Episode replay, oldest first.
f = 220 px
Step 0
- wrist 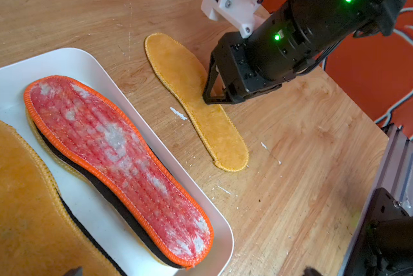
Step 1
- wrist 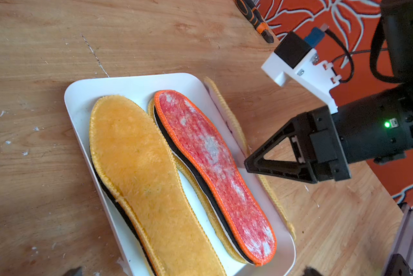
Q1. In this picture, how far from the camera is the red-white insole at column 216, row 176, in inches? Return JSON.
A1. {"value_in": 10.6}

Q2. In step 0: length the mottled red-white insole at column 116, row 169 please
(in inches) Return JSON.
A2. {"value_in": 9.3}

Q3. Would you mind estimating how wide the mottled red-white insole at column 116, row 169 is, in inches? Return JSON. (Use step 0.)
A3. {"value_in": 2.5}

